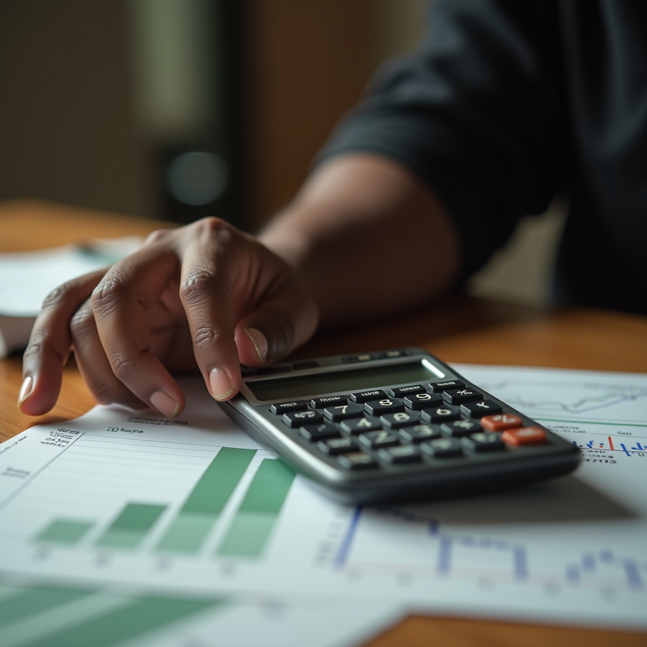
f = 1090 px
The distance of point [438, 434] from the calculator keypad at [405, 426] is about 1.6cm.
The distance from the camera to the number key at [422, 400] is 43.9cm.
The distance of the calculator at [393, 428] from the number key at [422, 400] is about 2.6cm.
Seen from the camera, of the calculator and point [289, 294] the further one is point [289, 294].
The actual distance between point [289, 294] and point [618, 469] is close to 18.7cm.
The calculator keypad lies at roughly 42.0cm from the camera.
